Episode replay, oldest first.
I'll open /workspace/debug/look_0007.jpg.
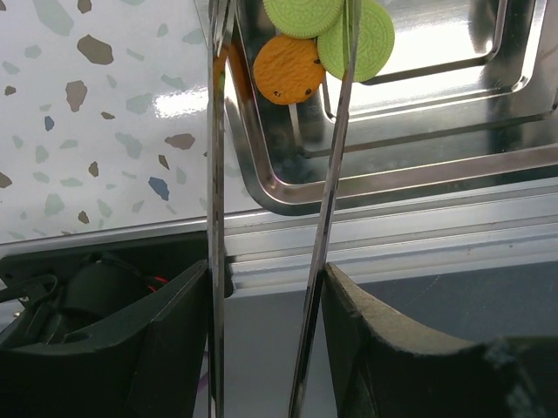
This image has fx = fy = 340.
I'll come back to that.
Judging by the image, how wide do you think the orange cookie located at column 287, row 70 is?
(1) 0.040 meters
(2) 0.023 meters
(1) 0.040 meters
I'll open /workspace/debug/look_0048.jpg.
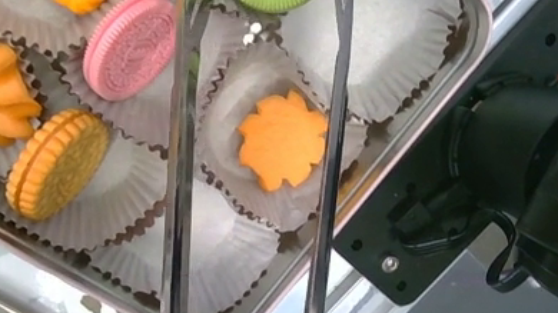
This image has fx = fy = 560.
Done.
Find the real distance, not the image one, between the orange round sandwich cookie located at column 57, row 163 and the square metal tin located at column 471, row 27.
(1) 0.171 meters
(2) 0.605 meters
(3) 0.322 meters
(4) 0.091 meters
(1) 0.171 meters
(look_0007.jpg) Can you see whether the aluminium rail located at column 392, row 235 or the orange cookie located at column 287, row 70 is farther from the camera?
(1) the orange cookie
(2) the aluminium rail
(2) the aluminium rail
